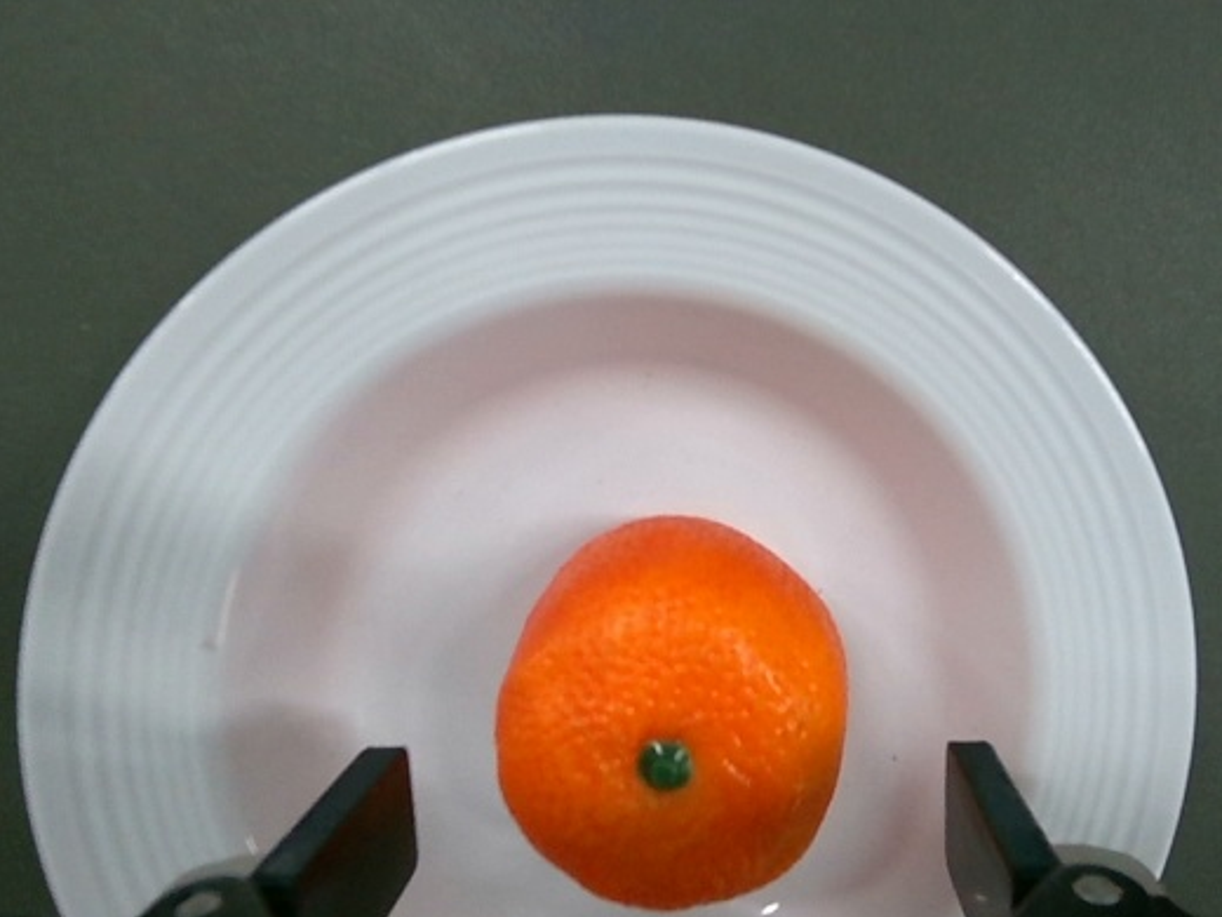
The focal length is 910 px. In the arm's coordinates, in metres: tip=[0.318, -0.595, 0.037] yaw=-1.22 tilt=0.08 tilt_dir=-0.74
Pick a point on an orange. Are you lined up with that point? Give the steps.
Orange: at (668, 708)
Where the gripper would land: (683, 803)
Gap right in the picture ≈ -0.001 m
Gap up in the picture ≈ 0.025 m
Picture right, in the arm's axes = (cos(yaw), sin(yaw)) = (cos(-1.22), sin(-1.22)) = (0.344, -0.939)
Picture up, in the arm's axes = (-sin(yaw), cos(yaw)) = (0.939, 0.344)
Move = gap right · picture right + gap up · picture up = -0.001 · (0.344, -0.939) + 0.025 · (0.939, 0.344) = (0.023, 0.010) m
Target = tip + move = (0.318, -0.595) + (0.023, 0.010) = (0.341, -0.585) m
Length of the move = √(0.023² + 0.010²) = 0.025 m
Lined up (within 0.02 m)? 0.025 ≥ 0.02, so no
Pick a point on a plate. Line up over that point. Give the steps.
Plate: at (266, 389)
Where the gripper would land: (683, 803)
Gap right in the picture ≈ -0.074 m
Gap up in the picture ≈ 0.077 m
Picture right, in the arm's axes = (cos(yaw), sin(yaw)) = (cos(-1.22), sin(-1.22)) = (0.344, -0.939)
Picture up, in the arm's axes = (-sin(yaw), cos(yaw)) = (0.939, 0.344)
Move = gap right · picture right + gap up · picture up = -0.074 · (0.344, -0.939) + 0.077 · (0.939, 0.344) = (0.047, 0.096) m
Target = tip + move = (0.318, -0.595) + (0.047, 0.096) = (0.365, -0.499) m
Length of the move = √(0.047² + 0.096²) = 0.107 m
Lined up before moving (within 0.02 m)? 0.107 ≥ 0.02, so no
